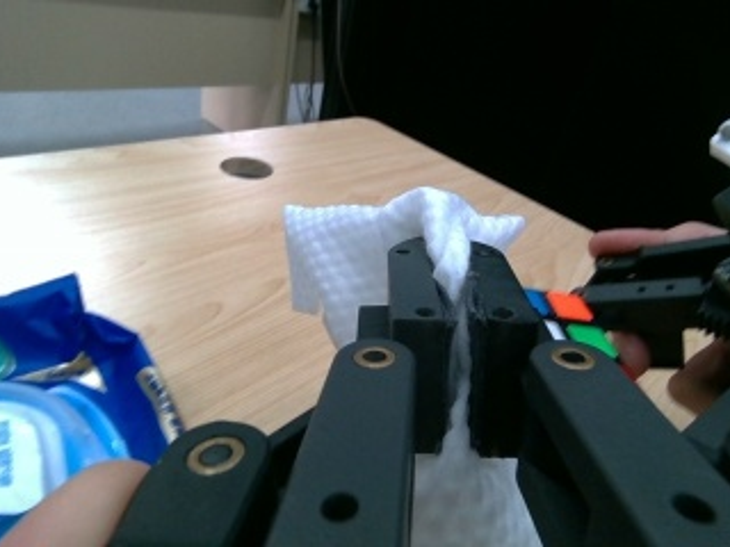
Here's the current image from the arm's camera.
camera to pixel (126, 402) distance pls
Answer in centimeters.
21.4

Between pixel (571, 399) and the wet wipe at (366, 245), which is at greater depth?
wet wipe at (366, 245)

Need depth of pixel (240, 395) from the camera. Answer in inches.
10.2

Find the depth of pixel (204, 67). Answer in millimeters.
1668

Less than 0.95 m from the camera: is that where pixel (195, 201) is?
Yes

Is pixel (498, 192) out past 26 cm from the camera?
Yes

